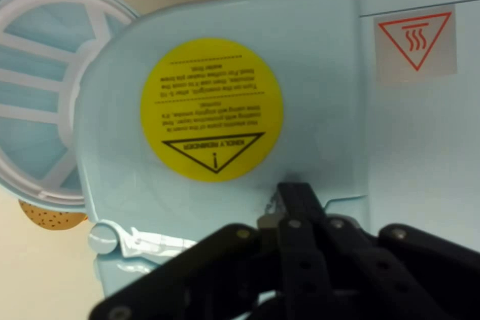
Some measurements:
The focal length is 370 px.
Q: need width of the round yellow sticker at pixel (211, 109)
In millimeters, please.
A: 64
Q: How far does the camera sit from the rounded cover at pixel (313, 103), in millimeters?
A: 166
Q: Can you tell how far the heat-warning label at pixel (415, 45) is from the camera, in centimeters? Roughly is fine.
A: 17
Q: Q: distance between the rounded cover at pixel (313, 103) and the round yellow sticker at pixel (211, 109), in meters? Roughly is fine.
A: 0.05
